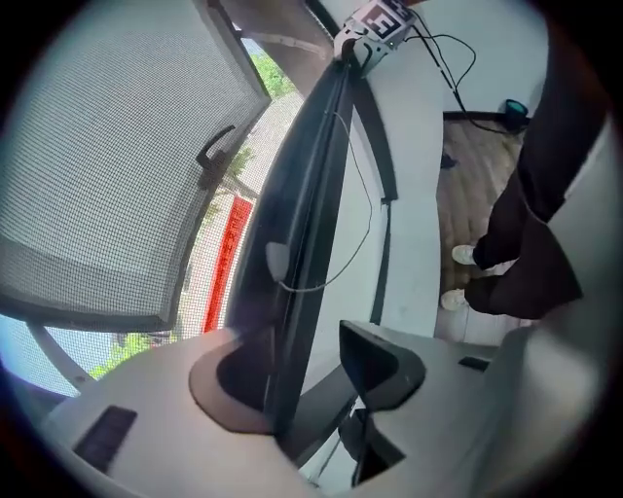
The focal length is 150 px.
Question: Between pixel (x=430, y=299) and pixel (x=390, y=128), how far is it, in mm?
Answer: That's roughly 889 millimeters.

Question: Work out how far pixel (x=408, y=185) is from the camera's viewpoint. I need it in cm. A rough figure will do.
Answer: 77 centimeters.

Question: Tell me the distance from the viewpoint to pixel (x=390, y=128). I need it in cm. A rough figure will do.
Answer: It's roughly 49 centimeters from the lens.

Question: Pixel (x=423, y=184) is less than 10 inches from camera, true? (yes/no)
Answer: no

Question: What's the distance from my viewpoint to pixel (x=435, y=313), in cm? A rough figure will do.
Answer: Approximately 64 centimeters.

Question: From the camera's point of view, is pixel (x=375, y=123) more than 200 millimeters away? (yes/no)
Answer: yes

